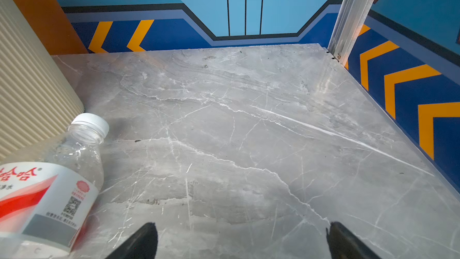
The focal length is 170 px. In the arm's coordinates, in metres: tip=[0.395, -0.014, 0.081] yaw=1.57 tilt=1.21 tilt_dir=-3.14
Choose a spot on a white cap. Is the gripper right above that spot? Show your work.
White cap: pixel (88, 119)
Where the gripper would land: (240, 257)
Gap right in the image ≈ -0.165 m
Gap up in the image ≈ 0.111 m
Image right, in the arm's axes = (cos(yaw), sin(yaw)) = (cos(1.57), sin(1.57)) = (0.001, 1.000)
Image up, in the arm's axes = (-sin(yaw), cos(yaw)) = (-1.000, 0.001)
Move = gap right · image right + gap up · image up = -0.165 · (0.001, 1.000) + 0.111 · (-1.000, 0.001) = (-0.111, -0.165) m
Goal = tip + move = (0.395, -0.014) + (-0.111, -0.165) = (0.284, -0.179) m
Length of the move = √((-0.111)² + (-0.165)²) = 0.199 m
Lined up (within 0.02 m)? 0.199 ≥ 0.02, so no
